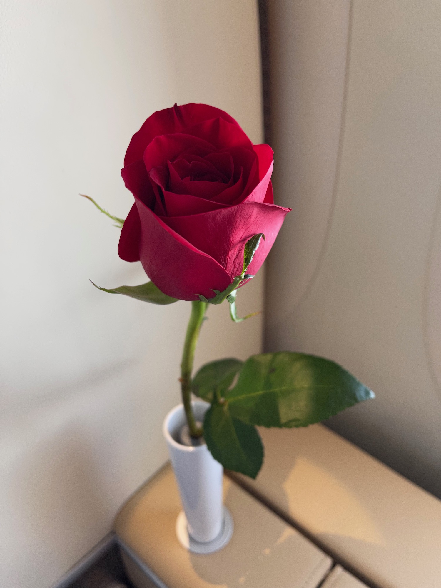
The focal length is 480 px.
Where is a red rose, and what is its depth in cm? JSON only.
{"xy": [197, 201], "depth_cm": 14.1}
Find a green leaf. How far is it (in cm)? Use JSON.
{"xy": [292, 389], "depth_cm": 22.5}
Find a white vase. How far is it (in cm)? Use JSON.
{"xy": [197, 485], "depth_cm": 24.9}
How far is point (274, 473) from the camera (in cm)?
31.9
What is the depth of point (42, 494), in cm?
25.3
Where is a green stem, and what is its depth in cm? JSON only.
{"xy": [188, 362], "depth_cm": 21.1}
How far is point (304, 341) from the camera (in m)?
0.339
